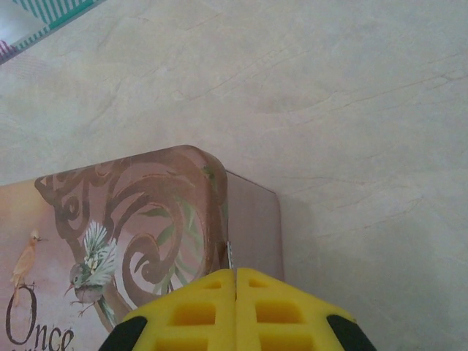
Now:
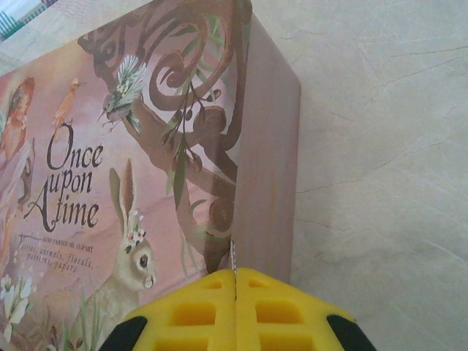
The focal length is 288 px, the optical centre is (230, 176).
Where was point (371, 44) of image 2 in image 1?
[257, 163]
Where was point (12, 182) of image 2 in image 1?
out of view
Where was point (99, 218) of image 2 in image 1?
out of view
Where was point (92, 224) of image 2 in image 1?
out of view
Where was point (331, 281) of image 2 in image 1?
out of view
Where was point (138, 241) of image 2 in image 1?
out of view
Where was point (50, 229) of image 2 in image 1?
out of view
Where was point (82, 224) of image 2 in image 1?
out of view
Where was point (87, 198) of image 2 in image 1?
out of view
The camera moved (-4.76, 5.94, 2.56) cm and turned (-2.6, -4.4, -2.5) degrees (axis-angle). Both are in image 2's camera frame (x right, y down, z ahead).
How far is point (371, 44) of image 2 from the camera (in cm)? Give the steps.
In image 1: (257, 163)
Lens distortion: small
Corrected for the turn = (257, 163) rotated by (2.6, 4.4, 2.5) degrees = (280, 151)
Disparity in y = 151 - 44 = 107 px
Pixels from centre = 151 - 176 = -25 px
Depth = (focal length × move down - pixels from centre × move ahead) / disparity = (288 × 5.94 - (-25) × 2.56) / 107 = (1710.72 - (-64)) / 107 = 1774.72 / 107 = 16.6 cm
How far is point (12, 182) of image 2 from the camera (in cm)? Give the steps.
In image 1: out of view, so can't triangulate
Depth by eye ≈ 17.2 cm
